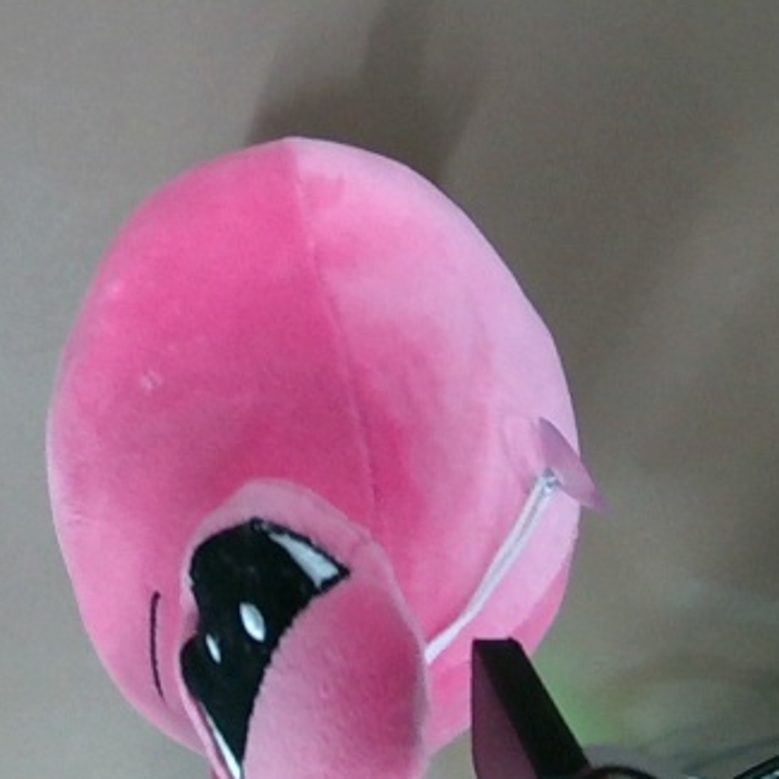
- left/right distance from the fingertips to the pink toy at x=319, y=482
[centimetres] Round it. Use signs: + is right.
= 2
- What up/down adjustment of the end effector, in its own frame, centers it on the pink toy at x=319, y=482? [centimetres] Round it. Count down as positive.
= -2
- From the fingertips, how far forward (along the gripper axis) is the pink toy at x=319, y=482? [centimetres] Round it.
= 3
